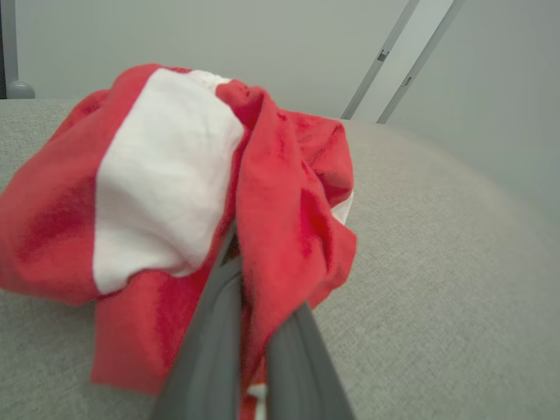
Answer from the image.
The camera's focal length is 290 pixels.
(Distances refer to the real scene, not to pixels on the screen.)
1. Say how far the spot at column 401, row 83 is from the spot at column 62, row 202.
126.1 cm.
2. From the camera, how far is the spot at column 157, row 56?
55.2 cm.
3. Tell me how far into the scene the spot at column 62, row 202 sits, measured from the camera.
8.3 cm.
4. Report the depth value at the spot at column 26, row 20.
38.2 cm.
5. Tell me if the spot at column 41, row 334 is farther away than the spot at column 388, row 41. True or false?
False.
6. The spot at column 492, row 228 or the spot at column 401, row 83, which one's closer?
The spot at column 492, row 228.
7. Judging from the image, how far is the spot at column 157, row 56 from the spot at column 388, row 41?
83.8 cm.
